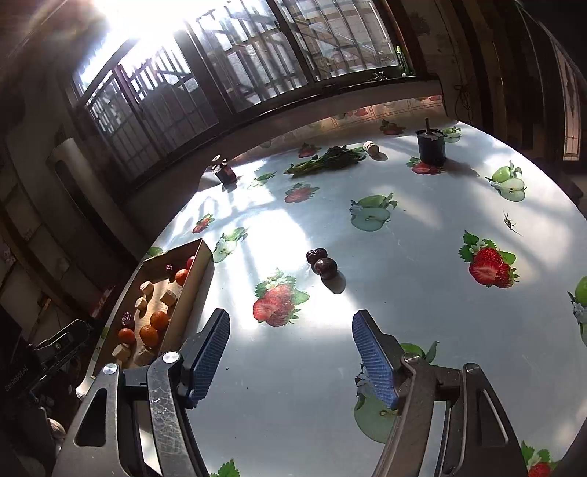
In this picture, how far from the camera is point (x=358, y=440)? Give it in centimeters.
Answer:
about 12.9 cm
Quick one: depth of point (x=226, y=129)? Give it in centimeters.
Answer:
about 130.4 cm
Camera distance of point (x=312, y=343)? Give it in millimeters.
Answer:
about 215 mm
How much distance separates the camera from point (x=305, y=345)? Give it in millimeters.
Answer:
about 217 mm
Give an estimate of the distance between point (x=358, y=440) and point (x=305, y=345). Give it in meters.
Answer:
about 0.112 m
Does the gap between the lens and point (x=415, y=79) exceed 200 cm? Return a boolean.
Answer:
false
